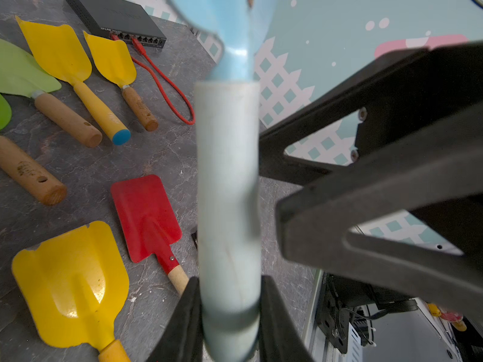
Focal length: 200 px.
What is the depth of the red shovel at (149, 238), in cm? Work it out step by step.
Real size ~ 6.7 cm
Endpoints: (127, 245), (180, 229)
Size in the image = sqrt((180 - 127)**2 + (245 - 229)**2) = 55 px
Depth = focal length * real size / size in the image = 200 * 6.7 / 55 = 24.4 cm
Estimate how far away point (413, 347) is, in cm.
49.0
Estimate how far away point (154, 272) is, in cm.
23.1
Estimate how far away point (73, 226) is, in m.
0.21
